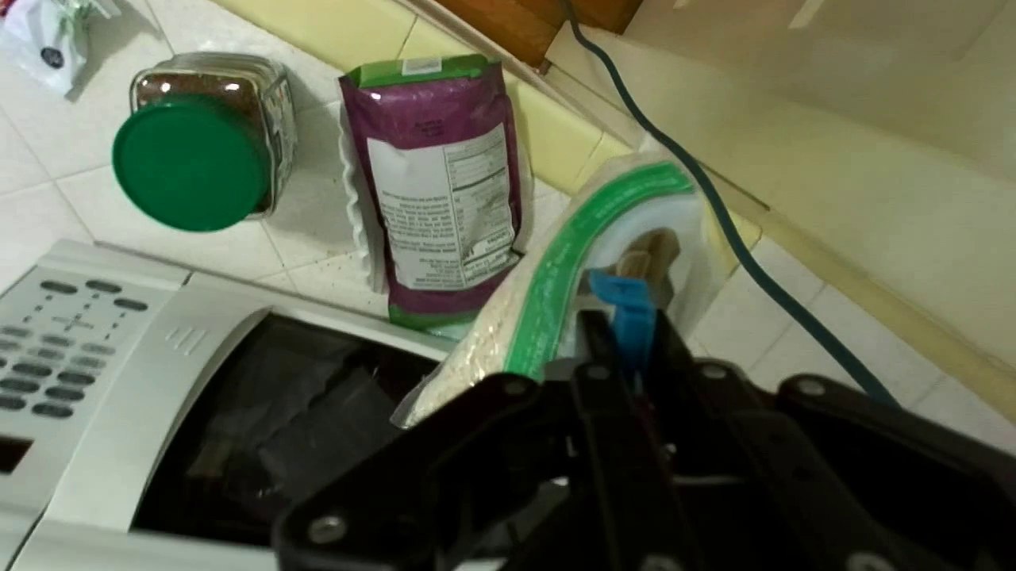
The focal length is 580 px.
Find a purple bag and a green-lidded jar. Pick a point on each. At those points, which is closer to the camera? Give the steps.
Purple bag: at (436, 199), depth ≈ 38.1 cm
Green-lidded jar: at (190, 163), depth ≈ 28.2 cm
Compare the depths: 28.2 < 38.1
Closer to the camera: green-lidded jar
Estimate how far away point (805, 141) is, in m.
0.538
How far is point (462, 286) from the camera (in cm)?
43.0
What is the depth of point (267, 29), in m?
0.363
